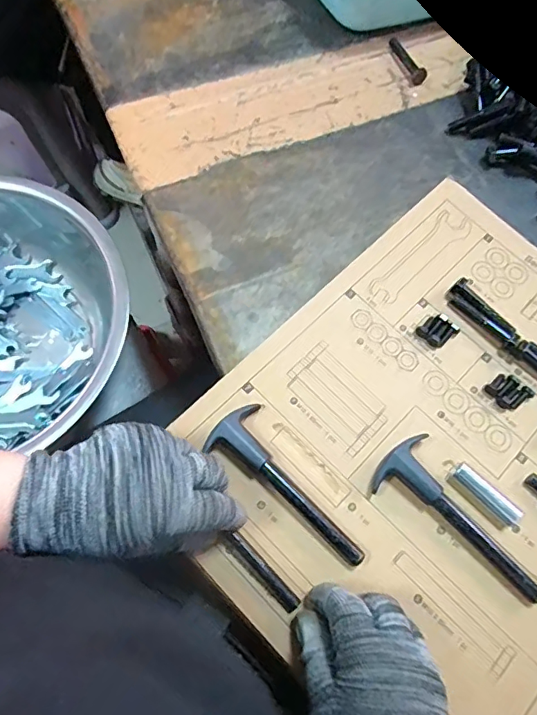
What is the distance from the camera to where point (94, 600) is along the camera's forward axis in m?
0.228

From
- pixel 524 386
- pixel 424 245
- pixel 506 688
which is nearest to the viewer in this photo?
pixel 506 688

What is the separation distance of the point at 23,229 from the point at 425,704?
651 mm

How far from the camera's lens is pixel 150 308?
126.0 cm

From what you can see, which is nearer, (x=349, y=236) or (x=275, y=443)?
(x=275, y=443)

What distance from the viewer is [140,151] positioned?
1.560 ft

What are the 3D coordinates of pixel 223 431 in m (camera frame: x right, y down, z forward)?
(-0.031, 0.051, 0.348)

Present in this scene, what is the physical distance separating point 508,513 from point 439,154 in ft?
1.103

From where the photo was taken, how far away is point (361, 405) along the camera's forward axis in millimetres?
381

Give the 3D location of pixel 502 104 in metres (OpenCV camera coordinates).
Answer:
(0.224, -0.243, 0.484)

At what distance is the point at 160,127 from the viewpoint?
1.591 ft

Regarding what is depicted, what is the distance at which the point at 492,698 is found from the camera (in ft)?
1.025

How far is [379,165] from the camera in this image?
0.482 m

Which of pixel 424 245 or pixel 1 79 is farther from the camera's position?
pixel 1 79

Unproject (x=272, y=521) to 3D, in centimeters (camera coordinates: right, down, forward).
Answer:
(0.3, 11.1, 34.5)

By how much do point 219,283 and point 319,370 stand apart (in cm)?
11.6

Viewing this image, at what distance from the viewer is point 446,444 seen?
372 millimetres

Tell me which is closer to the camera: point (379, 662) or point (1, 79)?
point (379, 662)

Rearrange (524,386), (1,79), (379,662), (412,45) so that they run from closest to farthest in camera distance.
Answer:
(379,662)
(524,386)
(412,45)
(1,79)

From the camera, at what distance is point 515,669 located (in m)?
0.318

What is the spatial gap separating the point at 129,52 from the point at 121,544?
1.636ft

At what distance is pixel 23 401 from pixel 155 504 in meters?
0.375

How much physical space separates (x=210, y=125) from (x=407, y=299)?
10.13 inches
